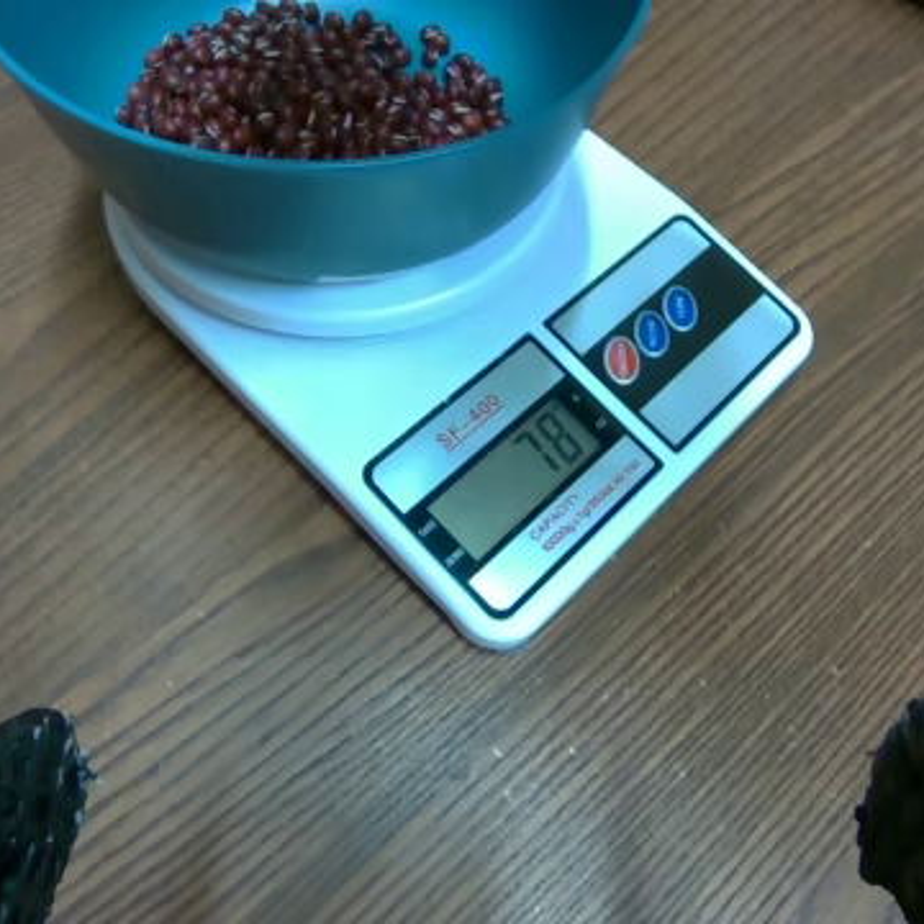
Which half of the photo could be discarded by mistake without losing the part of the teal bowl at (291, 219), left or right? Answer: right
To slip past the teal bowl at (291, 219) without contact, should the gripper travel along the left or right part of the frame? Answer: right
